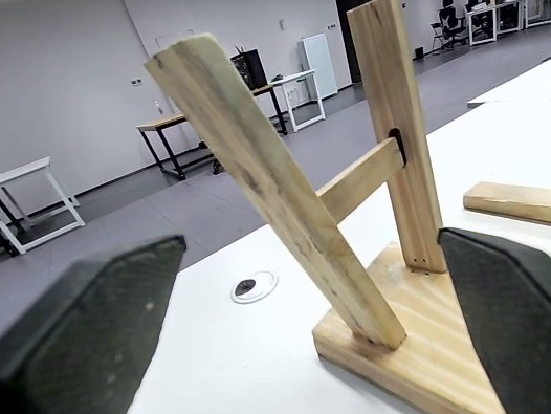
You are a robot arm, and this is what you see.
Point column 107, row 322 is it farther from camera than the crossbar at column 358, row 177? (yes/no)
No
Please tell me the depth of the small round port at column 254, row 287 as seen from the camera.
It's roughly 36.7cm from the lens.
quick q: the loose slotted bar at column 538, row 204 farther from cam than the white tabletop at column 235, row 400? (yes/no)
Yes
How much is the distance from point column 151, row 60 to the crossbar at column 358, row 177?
approx 13.2cm
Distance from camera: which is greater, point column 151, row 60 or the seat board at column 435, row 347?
The seat board at column 435, row 347 is deeper.
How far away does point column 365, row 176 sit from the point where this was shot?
It's roughly 20.9cm from the lens.
